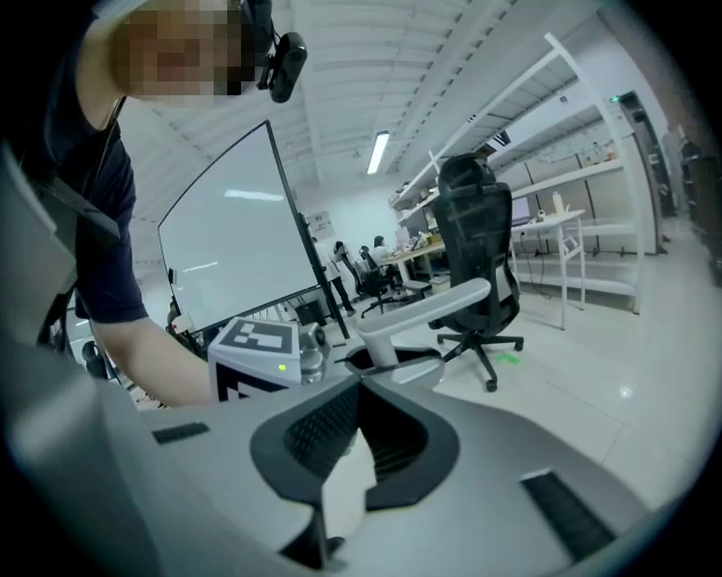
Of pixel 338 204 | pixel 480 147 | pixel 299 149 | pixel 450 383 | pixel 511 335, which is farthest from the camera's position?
pixel 338 204

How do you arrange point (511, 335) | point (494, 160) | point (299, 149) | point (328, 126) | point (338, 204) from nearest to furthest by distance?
point (511, 335) < point (494, 160) < point (328, 126) < point (299, 149) < point (338, 204)

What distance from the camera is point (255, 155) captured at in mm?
637

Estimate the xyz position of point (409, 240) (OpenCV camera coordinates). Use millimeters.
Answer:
(865, -865, 2983)

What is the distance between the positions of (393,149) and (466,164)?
3381mm

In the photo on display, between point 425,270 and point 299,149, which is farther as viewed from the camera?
point 425,270

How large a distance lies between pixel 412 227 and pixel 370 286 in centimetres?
133.0

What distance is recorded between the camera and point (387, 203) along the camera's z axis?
12.346ft

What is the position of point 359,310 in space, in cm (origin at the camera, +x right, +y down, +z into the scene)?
(-2.1, 40.0, 314.9)

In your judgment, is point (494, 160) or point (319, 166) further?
point (319, 166)

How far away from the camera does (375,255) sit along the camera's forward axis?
322.2 centimetres

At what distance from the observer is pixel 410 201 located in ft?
11.58

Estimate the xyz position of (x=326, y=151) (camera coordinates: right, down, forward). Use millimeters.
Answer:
(-588, -2347, 2482)

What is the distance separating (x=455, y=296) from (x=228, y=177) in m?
1.11

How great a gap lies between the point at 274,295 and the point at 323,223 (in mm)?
3134

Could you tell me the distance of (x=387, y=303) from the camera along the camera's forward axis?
2.87 meters

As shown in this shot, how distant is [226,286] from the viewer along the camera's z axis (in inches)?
31.51

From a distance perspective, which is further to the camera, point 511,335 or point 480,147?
point 480,147

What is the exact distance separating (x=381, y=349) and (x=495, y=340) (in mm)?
1253

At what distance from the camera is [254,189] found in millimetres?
675

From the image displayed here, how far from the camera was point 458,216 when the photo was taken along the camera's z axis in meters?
0.61

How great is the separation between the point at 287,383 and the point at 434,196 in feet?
9.58

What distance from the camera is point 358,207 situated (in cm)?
364.0
